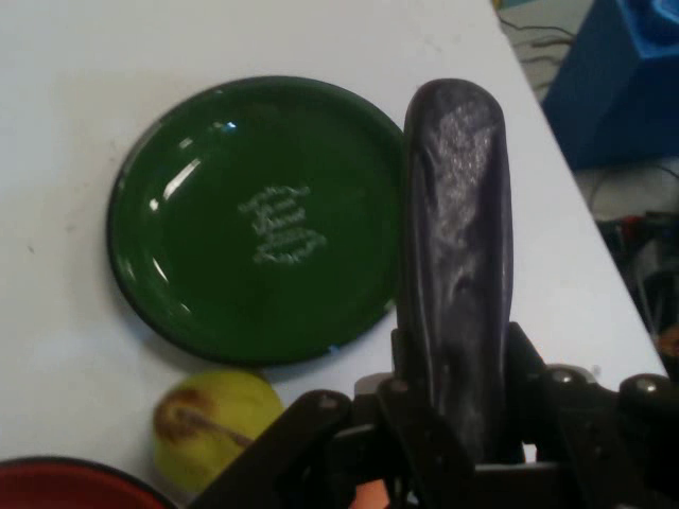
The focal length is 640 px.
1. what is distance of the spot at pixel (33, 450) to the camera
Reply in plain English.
Looking through the camera, the spot at pixel (33, 450) is about 41.0 cm away.
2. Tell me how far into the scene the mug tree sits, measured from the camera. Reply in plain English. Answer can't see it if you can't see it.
can't see it
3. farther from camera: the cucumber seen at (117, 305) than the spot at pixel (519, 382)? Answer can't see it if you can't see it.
can't see it
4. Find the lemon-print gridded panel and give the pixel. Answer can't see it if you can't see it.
can't see it
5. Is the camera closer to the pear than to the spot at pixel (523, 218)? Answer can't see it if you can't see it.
yes
